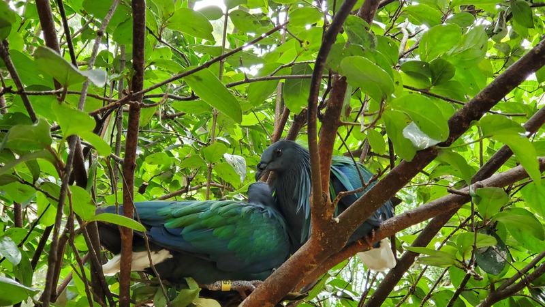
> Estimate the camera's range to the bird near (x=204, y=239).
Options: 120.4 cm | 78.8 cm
120.4 cm
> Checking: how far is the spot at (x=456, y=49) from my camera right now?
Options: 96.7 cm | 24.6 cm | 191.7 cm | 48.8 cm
96.7 cm
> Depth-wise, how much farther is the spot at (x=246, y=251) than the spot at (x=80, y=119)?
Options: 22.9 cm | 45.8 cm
45.8 cm
